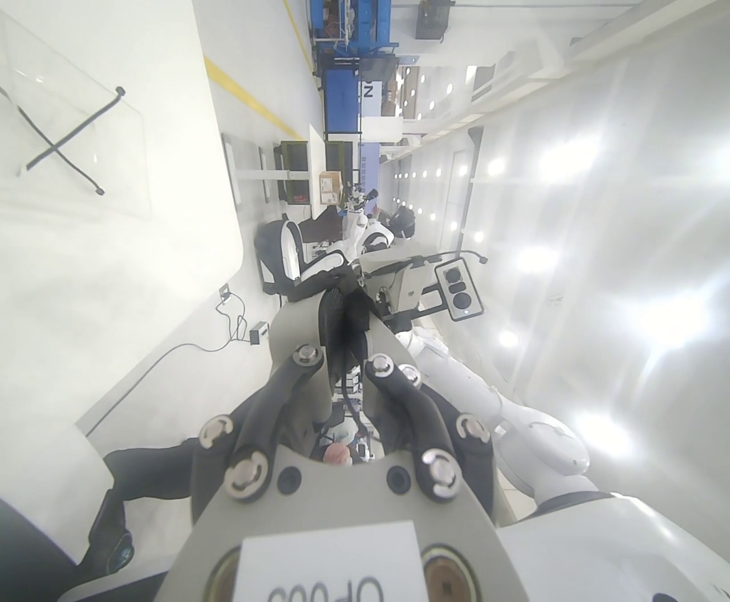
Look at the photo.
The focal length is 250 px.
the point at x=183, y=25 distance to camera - 338 mm
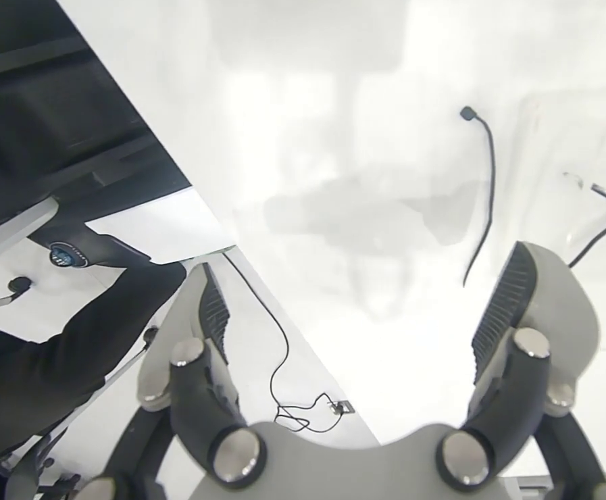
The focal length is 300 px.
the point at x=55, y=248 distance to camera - 670 mm
